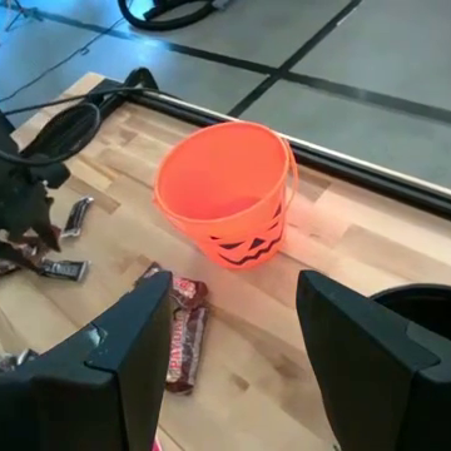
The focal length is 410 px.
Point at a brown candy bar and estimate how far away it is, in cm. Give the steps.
Location: (188, 318)
Edge pixels: (176, 392), (191, 309)
Size in pixels = √((191 - 176)² + (392 - 309)²) = 84 px
Actual size ≈ 8.6 cm
Depth = focal length · actual size / size in pixels = 410 · 8.6 / 84 = 42.0 cm
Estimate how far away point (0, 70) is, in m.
3.215
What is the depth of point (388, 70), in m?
1.948
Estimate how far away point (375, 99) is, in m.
1.855
